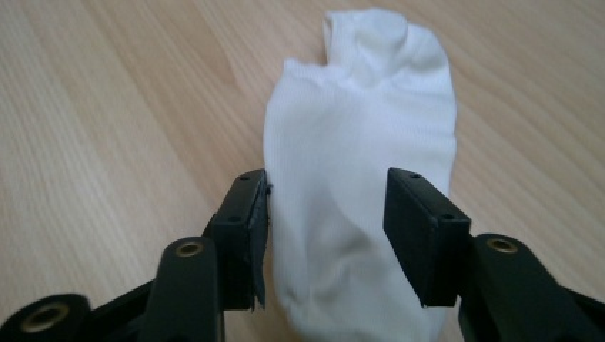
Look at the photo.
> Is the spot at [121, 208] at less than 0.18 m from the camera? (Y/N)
Y
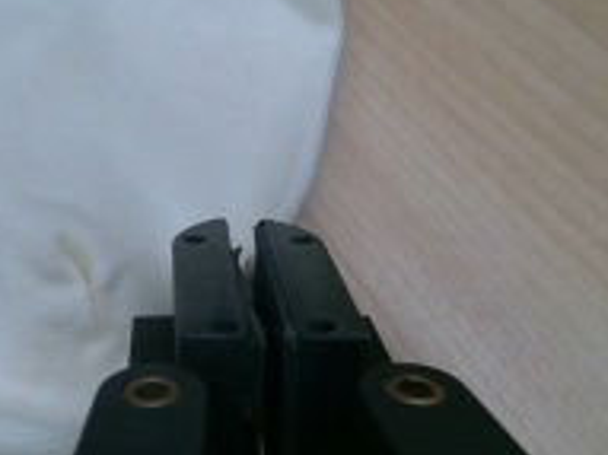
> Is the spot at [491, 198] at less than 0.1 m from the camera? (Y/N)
N
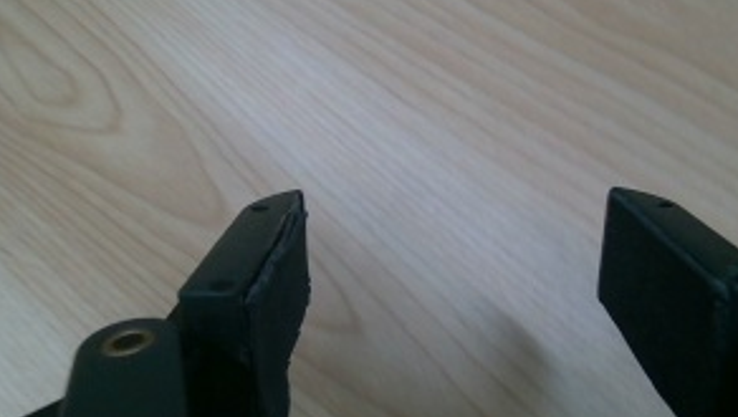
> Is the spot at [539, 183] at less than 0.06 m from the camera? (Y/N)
N
